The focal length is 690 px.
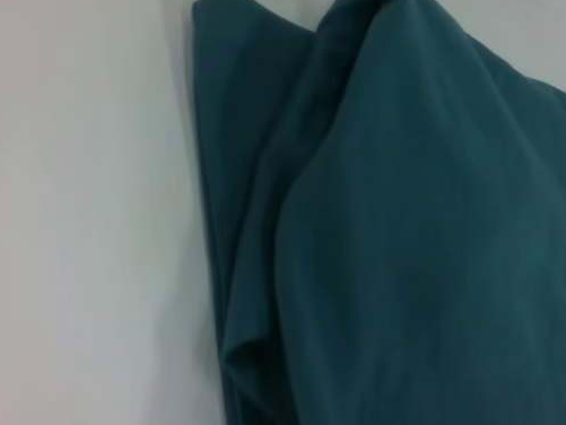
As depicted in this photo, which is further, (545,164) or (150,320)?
(545,164)

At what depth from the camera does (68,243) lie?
19.9 centimetres

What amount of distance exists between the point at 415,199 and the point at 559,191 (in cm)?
11.4

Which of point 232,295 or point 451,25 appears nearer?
point 232,295

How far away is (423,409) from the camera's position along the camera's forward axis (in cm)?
21.6

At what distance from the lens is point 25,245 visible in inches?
7.57

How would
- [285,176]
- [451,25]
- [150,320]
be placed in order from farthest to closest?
1. [451,25]
2. [285,176]
3. [150,320]

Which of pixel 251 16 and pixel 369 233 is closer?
pixel 369 233

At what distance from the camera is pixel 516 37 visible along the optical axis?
1.308ft

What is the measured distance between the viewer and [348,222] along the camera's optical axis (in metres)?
0.227

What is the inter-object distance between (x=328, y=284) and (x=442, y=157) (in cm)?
7.3

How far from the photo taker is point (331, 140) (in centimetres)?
24.1

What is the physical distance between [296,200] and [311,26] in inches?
4.30

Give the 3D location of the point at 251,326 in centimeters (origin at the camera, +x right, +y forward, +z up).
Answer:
(-1.0, 20.8, -3.5)

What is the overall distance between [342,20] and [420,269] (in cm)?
11.1

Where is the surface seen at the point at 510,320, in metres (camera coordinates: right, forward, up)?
(0.081, 0.249, -0.039)

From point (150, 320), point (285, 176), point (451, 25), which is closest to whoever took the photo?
point (150, 320)

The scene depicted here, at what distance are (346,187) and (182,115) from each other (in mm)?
64

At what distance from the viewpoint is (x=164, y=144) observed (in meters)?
0.234

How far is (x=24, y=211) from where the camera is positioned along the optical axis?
0.197 metres

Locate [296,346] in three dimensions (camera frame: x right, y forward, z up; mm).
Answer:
(4, 207, -41)

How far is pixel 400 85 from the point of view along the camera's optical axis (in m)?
0.259
